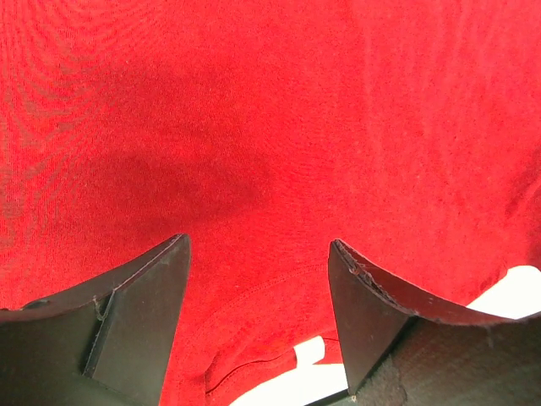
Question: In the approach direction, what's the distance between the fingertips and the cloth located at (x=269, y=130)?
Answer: 70 mm

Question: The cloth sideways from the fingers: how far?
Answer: right by 4 mm

